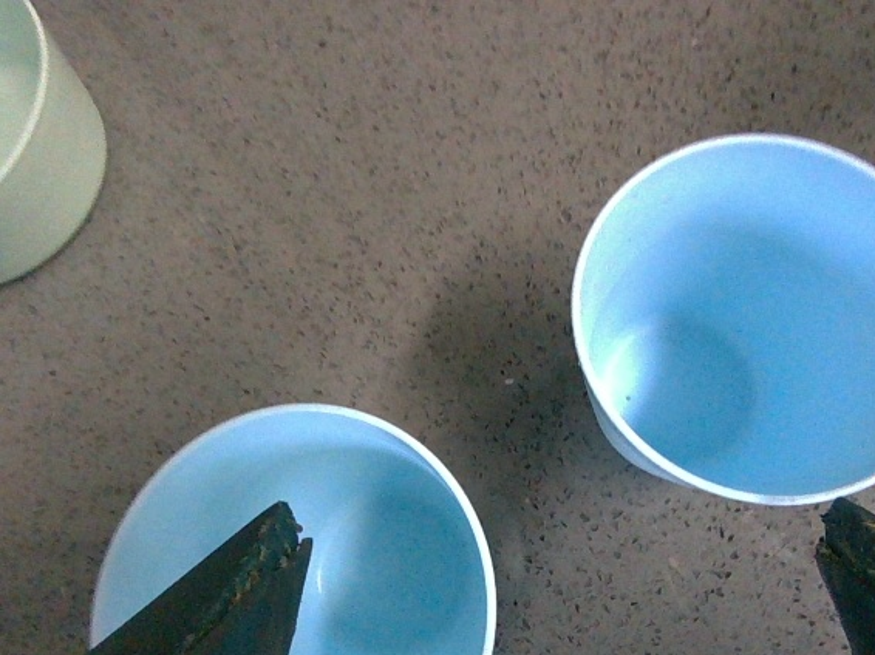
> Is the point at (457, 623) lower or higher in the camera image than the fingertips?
In the camera image, the point at (457, 623) appears lower than the fingertips.
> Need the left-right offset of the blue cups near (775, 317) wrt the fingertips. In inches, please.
That's 2.8 inches to the right.
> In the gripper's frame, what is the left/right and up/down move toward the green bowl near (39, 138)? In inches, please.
Move 6.1 inches to the left and 1.5 inches up.
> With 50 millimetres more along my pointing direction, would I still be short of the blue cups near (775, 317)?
yes
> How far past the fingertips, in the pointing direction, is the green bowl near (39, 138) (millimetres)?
Estimated 133 millimetres.
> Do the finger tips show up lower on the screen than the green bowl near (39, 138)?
Yes.
